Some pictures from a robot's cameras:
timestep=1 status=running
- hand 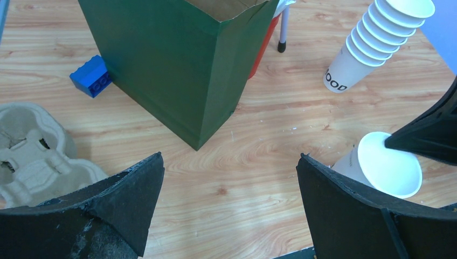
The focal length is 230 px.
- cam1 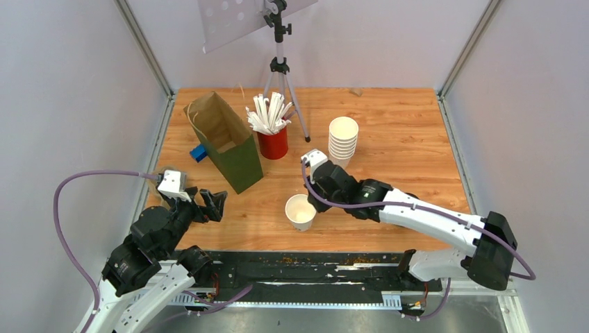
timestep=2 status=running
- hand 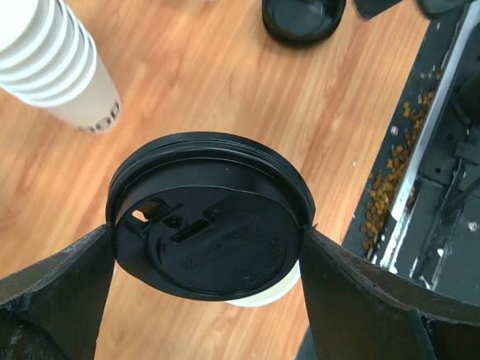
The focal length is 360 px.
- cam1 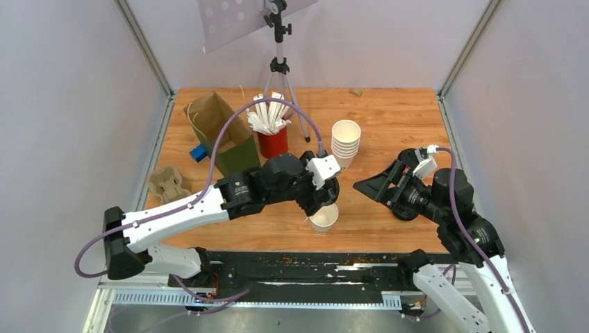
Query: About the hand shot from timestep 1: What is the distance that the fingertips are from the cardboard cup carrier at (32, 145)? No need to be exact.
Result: around 31 centimeters
